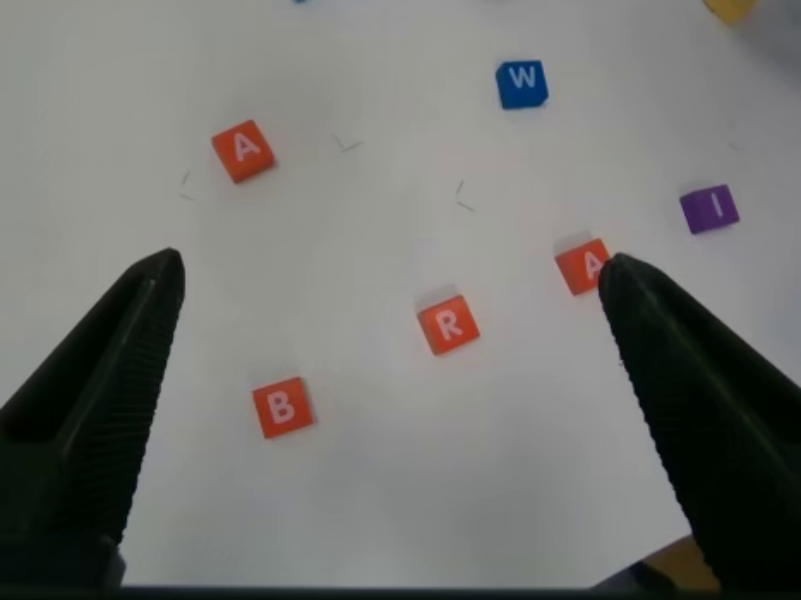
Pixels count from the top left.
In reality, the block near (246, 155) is 1 inch wide.
